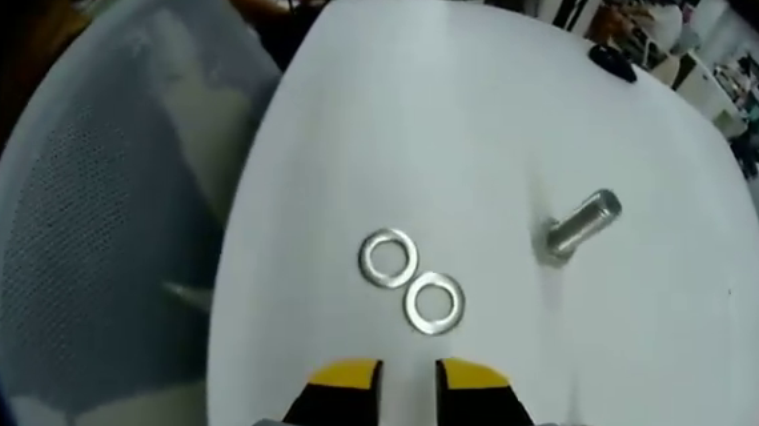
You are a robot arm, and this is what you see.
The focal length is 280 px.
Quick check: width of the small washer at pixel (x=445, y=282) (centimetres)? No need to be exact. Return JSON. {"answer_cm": 4}
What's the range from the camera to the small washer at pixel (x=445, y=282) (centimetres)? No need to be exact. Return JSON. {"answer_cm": 16}
